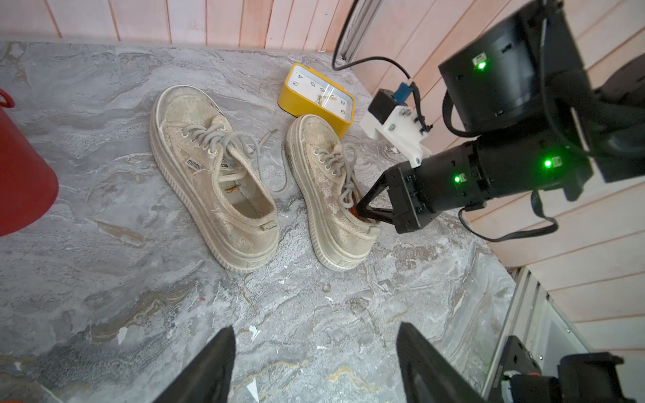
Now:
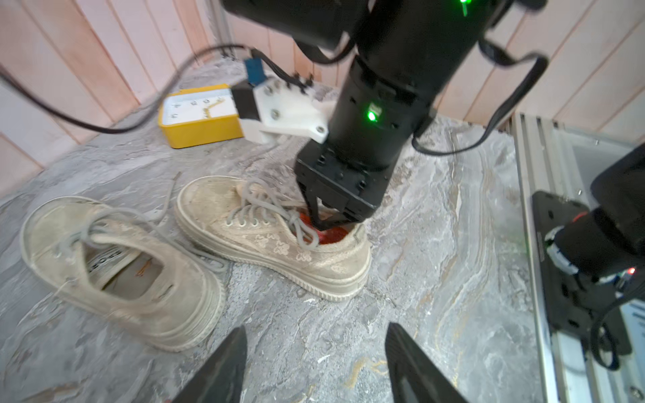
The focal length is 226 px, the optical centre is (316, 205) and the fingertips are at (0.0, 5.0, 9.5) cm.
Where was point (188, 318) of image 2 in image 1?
[258, 253]
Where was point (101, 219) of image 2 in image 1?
[237, 136]
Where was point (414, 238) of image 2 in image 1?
[418, 307]
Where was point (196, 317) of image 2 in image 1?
[262, 255]
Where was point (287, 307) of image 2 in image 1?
[312, 292]
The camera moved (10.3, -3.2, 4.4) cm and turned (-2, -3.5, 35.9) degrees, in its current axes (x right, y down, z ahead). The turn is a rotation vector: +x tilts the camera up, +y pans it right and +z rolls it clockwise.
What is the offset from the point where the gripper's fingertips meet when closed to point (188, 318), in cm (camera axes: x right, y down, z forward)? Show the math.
Match in image 1: (258, 253)
Lens distortion: small
Without the rotation = (258, 253) rotated by (2, 3.5, -35.9) degrees = (308, 265)
Parallax in x = 308 - 188 = 120 px
Pixels from centre = 308 - 316 = -8 px
Depth = (focal length · move right - pixels from centre · move ahead) / parallax = (226 · 10.3 - (-8) · 4.4) / 120 = (2327.8 - (-35.2)) / 120 = 2363 / 120 = 19.7 cm
Right of the camera ≈ -11.1 cm
Down from the camera ≈ 9.3 cm
From the fingertips = (right, down, depth) - fingertips = (-11.1, 9.3, 19.7) - (0.0, 5.0, 9.5) = (-11.1, 4.3, 10.2) cm
If I closed now, would that point be between the fingertips? no
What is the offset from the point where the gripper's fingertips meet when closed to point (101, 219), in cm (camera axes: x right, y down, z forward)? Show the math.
Match in image 1: (237, 136)
Lens distortion: small
Without the rotation = (237, 136) rotated by (2, 3.5, -35.9) degrees = (224, 184)
Parallax in x = 224 - 101 = 123 px
Pixels from centre = 224 - 316 = -92 px
Depth = (focal length · move right - pixels from centre · move ahead) / parallax = (226 · 10.3 - (-92) · 4.4) / 123 = (2327.8 - (-404.8)) / 123 = 2732.6 / 123 = 22.2 cm
Right of the camera ≈ -21.2 cm
Down from the camera ≈ 1.2 cm
From the fingertips = (right, down, depth) - fingertips = (-21.2, 1.2, 22.2) - (0.0, 5.0, 9.5) = (-21.2, -3.8, 12.7) cm
If I closed now, would that point be between the fingertips? no
